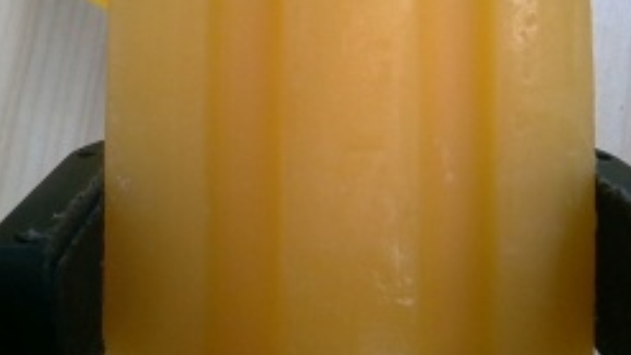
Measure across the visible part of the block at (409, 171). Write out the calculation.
Real size ≈ 6.7 cm
Endpoints: (108, 171), (593, 171)
Size in the image = 593 - 108 = 485 px
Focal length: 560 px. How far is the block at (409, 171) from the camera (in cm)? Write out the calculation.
Distance = focal length * real size / size in the image = 560 * 6.7 / 485 = 7.7 cm
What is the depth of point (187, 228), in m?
0.075
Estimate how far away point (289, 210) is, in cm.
7.4
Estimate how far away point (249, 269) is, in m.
0.075
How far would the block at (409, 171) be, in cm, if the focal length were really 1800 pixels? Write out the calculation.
Distance = focal length * real size / size in the image = 1800 * 6.7 / 485 = 24.9 cm
